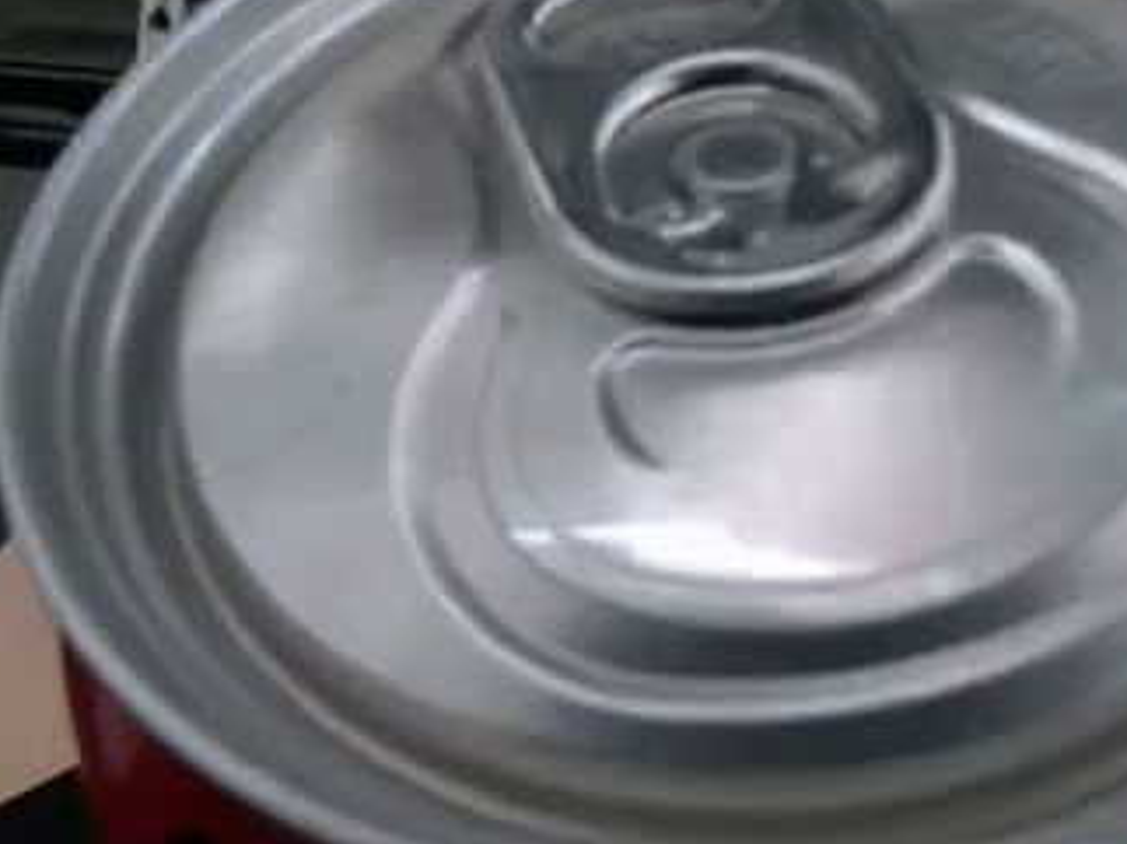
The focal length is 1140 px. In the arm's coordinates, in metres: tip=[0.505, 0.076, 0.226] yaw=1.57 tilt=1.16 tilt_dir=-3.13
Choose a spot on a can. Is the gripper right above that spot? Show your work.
Can: at (803, 365)
Spot straight below the gripper: (771, 638)
Error right in the image ≈ 0.000 m
Error up in the image ≈ -0.006 m (measured in the arm's xy plane; from this camera angle, the point appears above the landing spot)
Image right, in the arm's axes = (cos(yaw), sin(yaw)) = (cos(1.57), sin(1.57)) = (0.001, 1.000)
Image up, in the arm's axes = (-sin(yaw), cos(yaw)) = (-1.000, 0.001)
Move = error right * image right + error up * image up = 0.000 * (0.001, 1.000) + (-0.006) * (-1.000, 0.001) = (0.006, 0.000) m
Target = tip + move = (0.505, 0.076) + (0.006, 0.000) = (0.511, 0.076) m
Length of the move = sqrt(0.006^2 + 0.000^2) = 0.006 m
Lined up (within 0.02 m)? 0.006 < 0.02, so yes
